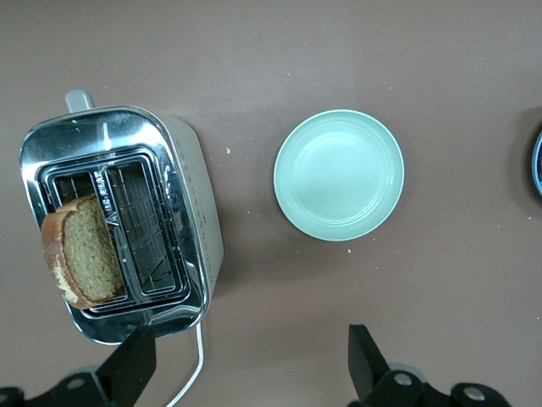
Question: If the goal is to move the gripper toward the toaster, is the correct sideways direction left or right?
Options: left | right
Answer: left

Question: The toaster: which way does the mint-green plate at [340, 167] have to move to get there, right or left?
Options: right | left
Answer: left

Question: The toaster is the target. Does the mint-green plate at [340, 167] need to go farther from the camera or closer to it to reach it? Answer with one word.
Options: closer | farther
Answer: closer

